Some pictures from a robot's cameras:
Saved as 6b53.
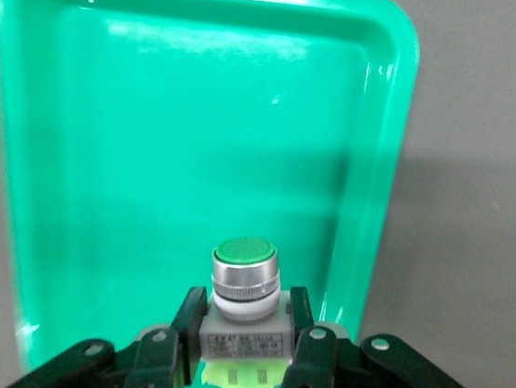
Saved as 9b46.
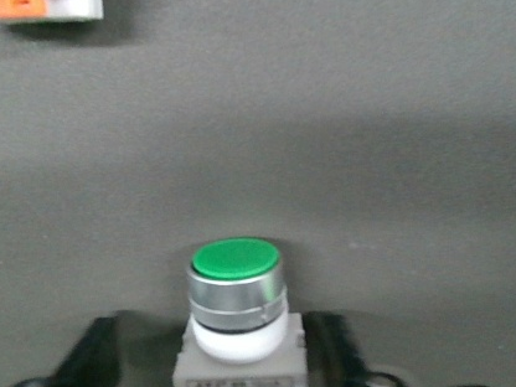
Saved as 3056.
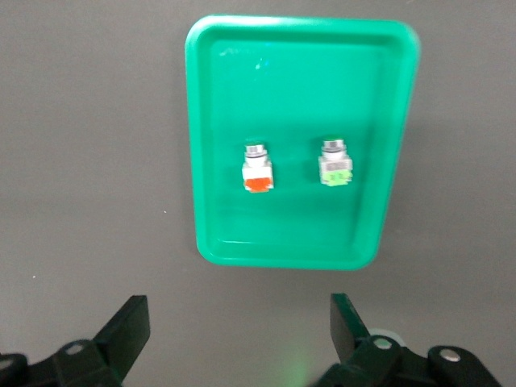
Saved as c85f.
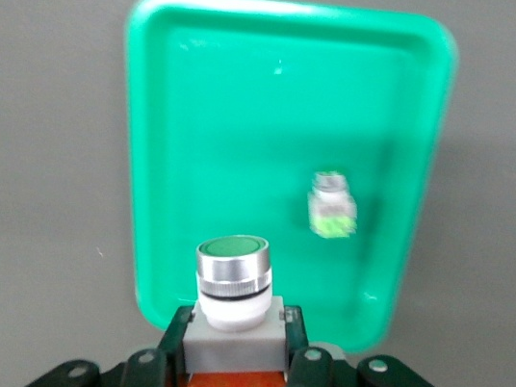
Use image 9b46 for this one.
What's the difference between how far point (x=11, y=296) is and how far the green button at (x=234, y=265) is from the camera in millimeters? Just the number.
23

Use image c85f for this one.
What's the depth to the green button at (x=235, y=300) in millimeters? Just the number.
135

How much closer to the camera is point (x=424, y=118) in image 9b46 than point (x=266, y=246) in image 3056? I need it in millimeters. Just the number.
349

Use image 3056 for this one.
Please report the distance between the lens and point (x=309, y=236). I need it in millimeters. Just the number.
481

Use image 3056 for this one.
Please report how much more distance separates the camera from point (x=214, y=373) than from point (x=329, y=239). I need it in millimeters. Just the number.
141

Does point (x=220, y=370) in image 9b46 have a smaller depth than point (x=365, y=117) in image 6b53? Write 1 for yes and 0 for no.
1

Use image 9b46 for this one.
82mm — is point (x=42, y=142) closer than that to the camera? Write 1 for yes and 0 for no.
0

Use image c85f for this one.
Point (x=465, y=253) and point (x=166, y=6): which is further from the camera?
point (x=465, y=253)

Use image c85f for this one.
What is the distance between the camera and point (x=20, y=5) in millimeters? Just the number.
328

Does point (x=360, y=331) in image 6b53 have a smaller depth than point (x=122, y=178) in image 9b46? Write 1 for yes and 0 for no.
0

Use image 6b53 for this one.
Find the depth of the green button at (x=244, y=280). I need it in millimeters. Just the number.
139

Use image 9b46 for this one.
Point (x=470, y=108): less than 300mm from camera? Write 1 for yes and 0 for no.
1

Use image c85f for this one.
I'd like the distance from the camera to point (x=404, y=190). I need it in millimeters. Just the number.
330

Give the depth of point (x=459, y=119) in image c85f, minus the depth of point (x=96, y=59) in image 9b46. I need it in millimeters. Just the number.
197

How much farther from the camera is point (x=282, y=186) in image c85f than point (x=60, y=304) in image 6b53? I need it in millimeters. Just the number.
61

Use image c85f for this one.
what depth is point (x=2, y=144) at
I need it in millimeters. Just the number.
374

